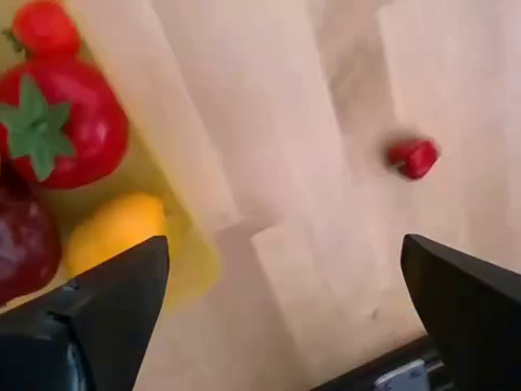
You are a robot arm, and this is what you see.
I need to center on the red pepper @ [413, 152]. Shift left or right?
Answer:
Right
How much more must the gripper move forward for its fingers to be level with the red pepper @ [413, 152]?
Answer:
16.3 cm
